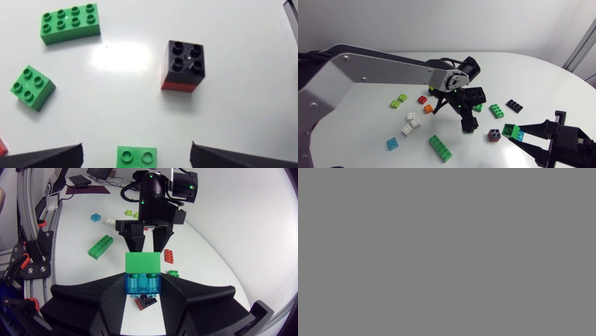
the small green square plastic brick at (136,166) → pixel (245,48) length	18.4 centimetres
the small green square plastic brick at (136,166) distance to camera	15.0 centimetres
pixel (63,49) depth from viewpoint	20.0 centimetres
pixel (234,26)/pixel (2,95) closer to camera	pixel (2,95)
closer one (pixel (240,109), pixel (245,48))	pixel (240,109)
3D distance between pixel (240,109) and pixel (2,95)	25.2 centimetres
